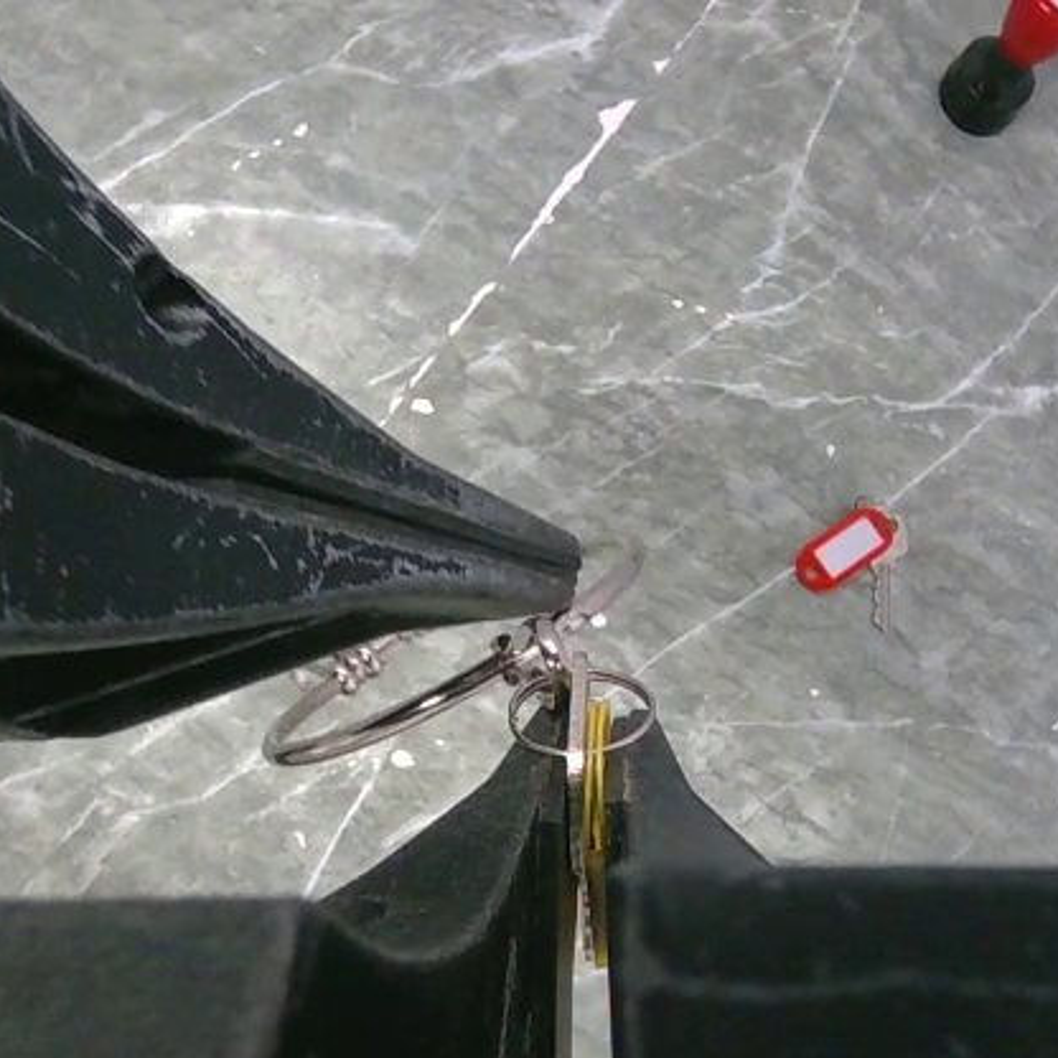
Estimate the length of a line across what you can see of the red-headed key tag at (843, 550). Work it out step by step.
Physical span ≈ 5.0 cm
Edge pixels: (802, 580), (891, 517)
Span in the image = sqrt((891 - 802)^2 + (580 - 517)^2) = 109 px
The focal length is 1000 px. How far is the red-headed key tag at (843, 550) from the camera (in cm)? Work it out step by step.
Depth = focal length * physical span / span in the image = 1000 * 5.0 / 109 = 45.9 cm
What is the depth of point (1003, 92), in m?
0.468
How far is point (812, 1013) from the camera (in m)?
0.031
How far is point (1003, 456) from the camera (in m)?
0.465
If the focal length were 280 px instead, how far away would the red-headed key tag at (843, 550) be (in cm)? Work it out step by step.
Depth = focal length * physical span / span in the image = 280 * 5.0 / 109 = 12.8 cm
